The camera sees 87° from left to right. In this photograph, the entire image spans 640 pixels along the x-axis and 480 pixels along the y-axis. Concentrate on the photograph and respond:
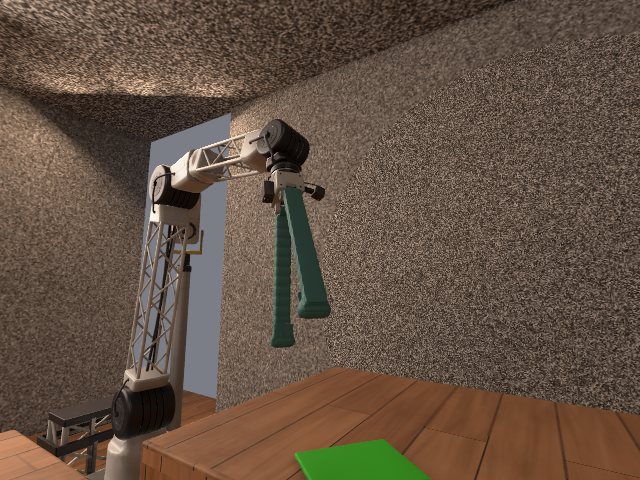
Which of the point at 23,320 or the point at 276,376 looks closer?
the point at 276,376

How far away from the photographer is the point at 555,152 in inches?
58.85

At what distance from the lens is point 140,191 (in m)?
3.28

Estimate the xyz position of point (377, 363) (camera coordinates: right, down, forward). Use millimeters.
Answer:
(309, 663, 1816)

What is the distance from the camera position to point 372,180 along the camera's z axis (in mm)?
1962

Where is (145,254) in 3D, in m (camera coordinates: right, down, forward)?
(-0.562, 0.047, 1.088)

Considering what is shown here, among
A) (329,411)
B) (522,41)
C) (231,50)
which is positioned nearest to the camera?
(329,411)

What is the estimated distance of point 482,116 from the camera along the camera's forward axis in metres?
1.68

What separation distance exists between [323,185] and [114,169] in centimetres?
214.0

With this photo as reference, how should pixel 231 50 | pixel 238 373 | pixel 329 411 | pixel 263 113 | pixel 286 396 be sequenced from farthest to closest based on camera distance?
1. pixel 263 113
2. pixel 238 373
3. pixel 231 50
4. pixel 286 396
5. pixel 329 411

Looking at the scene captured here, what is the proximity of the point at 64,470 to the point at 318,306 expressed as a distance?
64.7 cm

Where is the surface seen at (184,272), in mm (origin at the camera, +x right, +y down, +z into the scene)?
(-538, 129, 1342)

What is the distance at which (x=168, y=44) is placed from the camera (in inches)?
78.78

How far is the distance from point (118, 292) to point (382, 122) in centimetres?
269.7

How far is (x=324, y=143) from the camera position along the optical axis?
7.149 ft

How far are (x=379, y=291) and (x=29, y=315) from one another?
2581mm

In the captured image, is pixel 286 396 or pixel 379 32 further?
pixel 379 32

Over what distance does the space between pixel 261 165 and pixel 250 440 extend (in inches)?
22.37

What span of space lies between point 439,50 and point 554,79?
23.52 inches

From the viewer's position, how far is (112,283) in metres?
3.01

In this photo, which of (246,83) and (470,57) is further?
(246,83)

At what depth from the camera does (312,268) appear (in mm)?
520

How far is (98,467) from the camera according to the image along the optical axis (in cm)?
206.1
